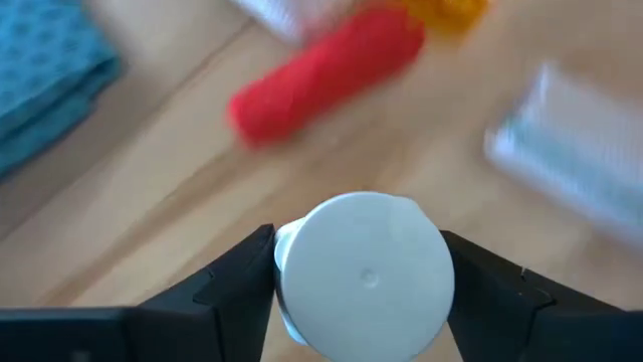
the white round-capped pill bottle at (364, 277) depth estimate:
8 cm.
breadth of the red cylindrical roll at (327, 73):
4 cm.
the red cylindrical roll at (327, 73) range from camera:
18 cm.
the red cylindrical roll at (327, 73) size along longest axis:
12 cm.
